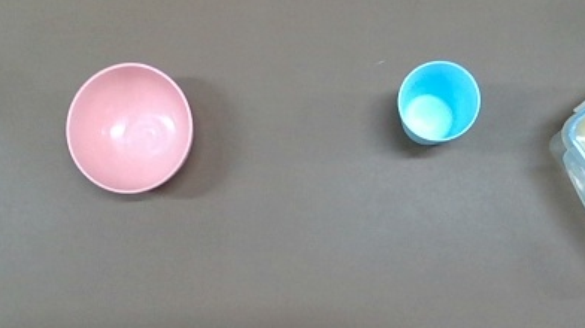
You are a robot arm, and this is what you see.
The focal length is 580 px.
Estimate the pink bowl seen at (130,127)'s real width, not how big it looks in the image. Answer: 0.132 meters
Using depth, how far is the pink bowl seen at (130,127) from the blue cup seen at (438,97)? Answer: 0.333 meters
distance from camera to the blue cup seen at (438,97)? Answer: 0.610 meters
